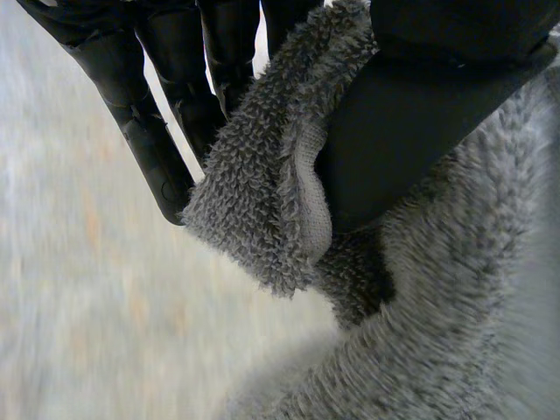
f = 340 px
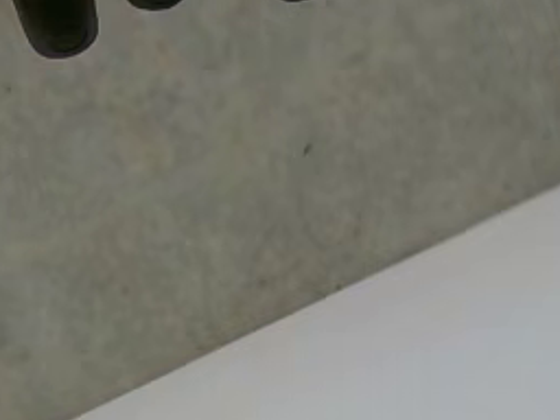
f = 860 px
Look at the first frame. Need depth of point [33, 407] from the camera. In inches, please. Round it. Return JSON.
{"answer_in": 19}
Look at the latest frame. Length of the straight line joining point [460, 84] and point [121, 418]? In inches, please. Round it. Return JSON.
{"answer_in": 13}
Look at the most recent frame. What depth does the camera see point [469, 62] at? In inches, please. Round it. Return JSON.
{"answer_in": 24}
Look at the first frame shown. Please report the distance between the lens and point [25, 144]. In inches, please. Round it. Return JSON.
{"answer_in": 24}
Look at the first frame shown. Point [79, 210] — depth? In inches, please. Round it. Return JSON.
{"answer_in": 23}
